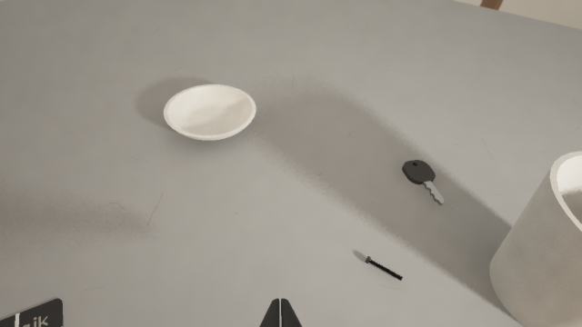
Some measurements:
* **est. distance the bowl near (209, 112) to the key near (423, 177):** 0.198 m.
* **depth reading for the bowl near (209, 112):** 0.291 m.
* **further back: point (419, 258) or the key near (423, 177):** The key near (423, 177).
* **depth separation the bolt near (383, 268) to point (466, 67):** 0.212 m.
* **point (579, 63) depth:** 0.443 m.
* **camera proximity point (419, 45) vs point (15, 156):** Point (15, 156).
